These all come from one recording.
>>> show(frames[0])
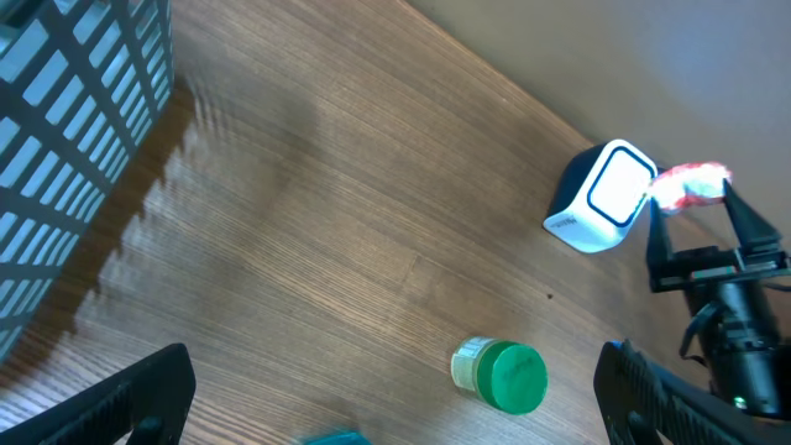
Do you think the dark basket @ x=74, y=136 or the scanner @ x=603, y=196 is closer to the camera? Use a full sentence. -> Of the dark basket @ x=74, y=136 and the scanner @ x=603, y=196, the shallower in depth is the dark basket.
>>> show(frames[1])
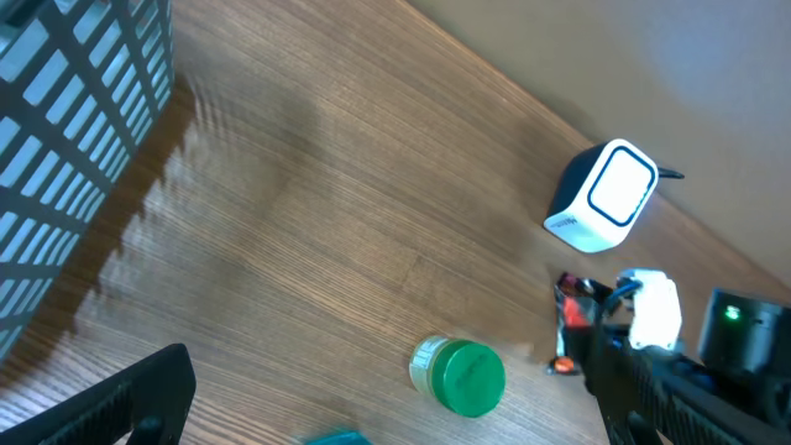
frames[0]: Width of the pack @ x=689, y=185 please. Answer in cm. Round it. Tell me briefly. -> The width across the pack @ x=689, y=185 works out to 4 cm.
